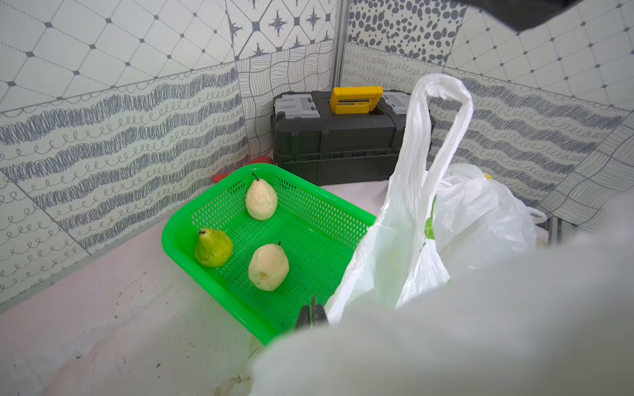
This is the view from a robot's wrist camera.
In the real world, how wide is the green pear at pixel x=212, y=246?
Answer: roughly 6.3 centimeters
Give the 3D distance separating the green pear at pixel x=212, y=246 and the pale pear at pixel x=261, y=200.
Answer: roughly 12.9 centimeters
